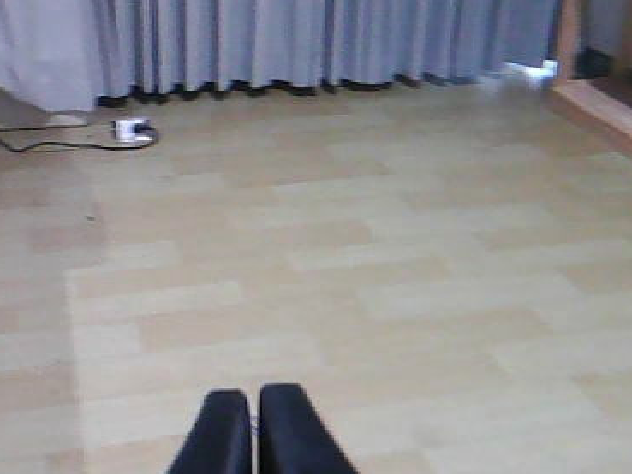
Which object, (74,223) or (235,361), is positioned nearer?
(235,361)

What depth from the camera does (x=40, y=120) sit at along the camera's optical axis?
2.632 meters

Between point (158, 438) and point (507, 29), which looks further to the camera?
point (507, 29)

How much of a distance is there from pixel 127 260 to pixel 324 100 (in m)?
1.259

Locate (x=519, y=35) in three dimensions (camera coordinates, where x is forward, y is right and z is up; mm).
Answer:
(3227, 750, 749)

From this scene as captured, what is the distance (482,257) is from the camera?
6.796 feet

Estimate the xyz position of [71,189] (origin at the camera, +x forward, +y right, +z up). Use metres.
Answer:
(2.282, -0.668, 0.132)

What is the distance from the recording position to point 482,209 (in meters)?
2.302

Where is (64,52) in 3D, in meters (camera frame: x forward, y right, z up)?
(2.554, -0.769, 0.567)

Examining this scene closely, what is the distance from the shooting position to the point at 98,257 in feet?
6.464

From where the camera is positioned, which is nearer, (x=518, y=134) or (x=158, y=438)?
(x=158, y=438)

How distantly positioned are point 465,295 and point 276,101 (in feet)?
4.237

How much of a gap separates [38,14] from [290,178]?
0.915 metres

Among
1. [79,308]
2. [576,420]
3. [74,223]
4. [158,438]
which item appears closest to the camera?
[158,438]

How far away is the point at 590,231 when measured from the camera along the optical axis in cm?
222.1

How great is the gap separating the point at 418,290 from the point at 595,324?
368mm

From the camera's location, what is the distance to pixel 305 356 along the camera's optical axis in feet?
5.520

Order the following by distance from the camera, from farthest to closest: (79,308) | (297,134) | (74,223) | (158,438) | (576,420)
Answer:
(297,134), (74,223), (79,308), (576,420), (158,438)

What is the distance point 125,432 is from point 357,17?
191.2 centimetres

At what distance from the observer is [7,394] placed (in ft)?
4.990

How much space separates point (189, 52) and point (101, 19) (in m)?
0.312

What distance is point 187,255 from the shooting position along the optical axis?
78.80 inches

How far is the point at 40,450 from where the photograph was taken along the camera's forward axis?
55.16 inches
